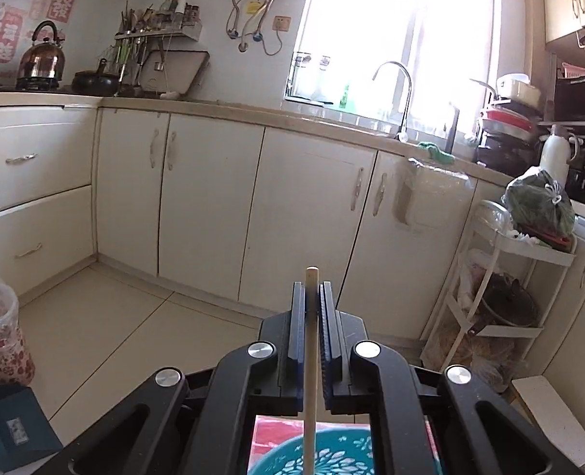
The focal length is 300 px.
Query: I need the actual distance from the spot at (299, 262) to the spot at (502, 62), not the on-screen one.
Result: Around 1.519 metres, point to point.
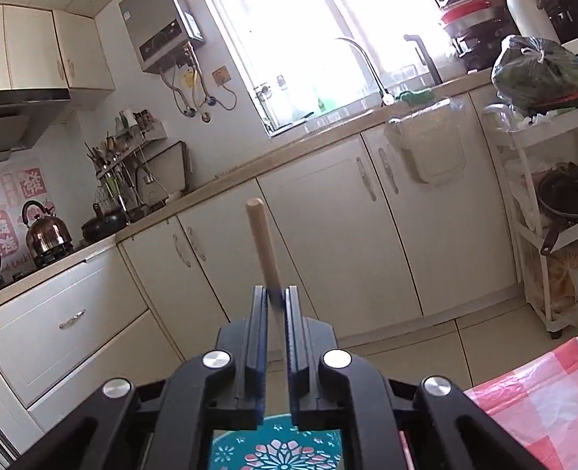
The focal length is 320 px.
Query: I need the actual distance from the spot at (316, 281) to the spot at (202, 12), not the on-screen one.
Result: Around 1.510 metres, point to point.
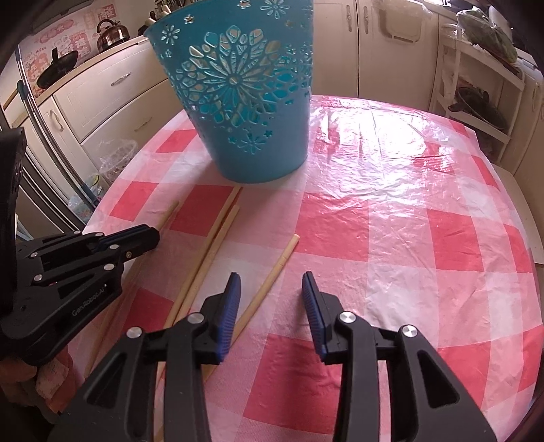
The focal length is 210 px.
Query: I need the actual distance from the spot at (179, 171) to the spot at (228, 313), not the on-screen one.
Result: Around 0.191 metres, point to point.
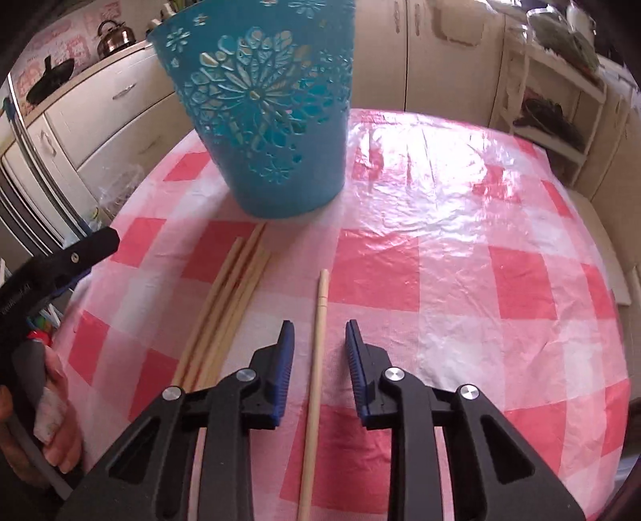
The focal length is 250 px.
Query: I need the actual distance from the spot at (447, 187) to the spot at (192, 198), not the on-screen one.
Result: Around 0.237 metres, point to point.
